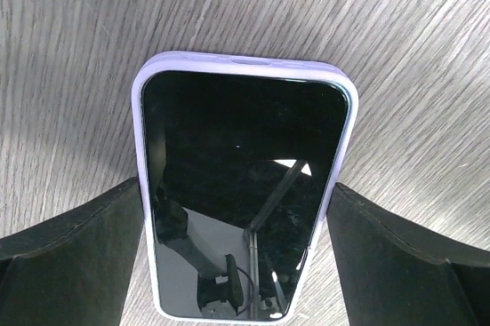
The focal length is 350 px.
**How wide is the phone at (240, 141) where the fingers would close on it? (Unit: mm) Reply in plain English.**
The real width of the phone at (240, 141) is roughly 78 millimeters.

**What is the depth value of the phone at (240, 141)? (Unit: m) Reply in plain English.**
Seen from the camera, the phone at (240, 141) lies at a depth of 0.127 meters.

